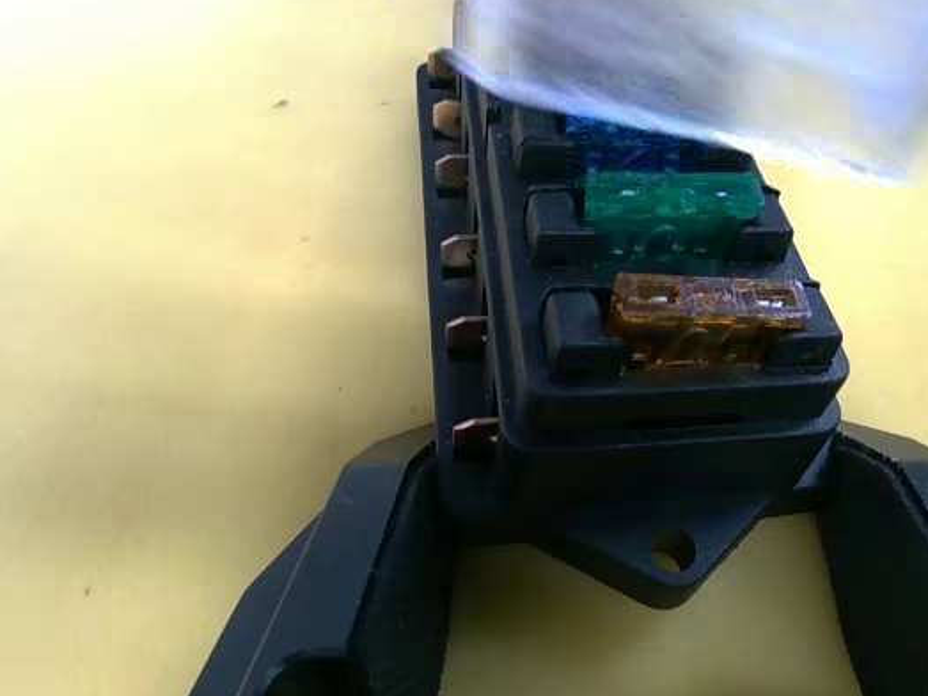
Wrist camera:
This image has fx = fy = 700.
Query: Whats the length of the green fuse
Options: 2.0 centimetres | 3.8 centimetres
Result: 2.0 centimetres
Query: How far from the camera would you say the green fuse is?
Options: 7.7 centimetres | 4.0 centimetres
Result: 7.7 centimetres
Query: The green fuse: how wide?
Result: 1.0 centimetres.
